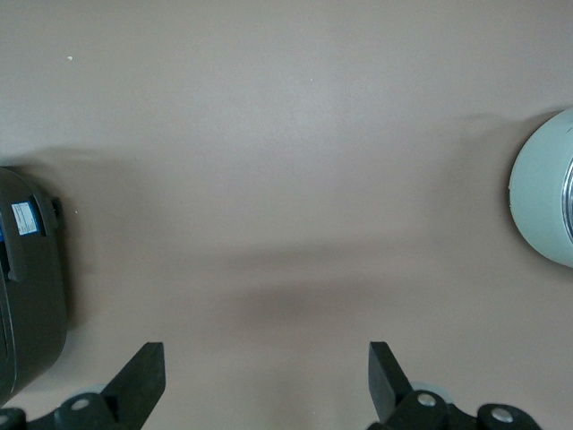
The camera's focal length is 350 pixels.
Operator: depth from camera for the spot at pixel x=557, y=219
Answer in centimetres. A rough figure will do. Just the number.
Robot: 43
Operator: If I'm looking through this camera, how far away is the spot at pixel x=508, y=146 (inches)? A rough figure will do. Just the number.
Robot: 21
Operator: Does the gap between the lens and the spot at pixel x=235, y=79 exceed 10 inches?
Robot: yes
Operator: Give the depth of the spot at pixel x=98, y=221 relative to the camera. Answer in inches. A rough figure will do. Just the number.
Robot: 23
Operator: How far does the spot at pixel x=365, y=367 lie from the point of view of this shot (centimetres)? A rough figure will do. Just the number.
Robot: 60
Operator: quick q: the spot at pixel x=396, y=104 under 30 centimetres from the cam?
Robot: no
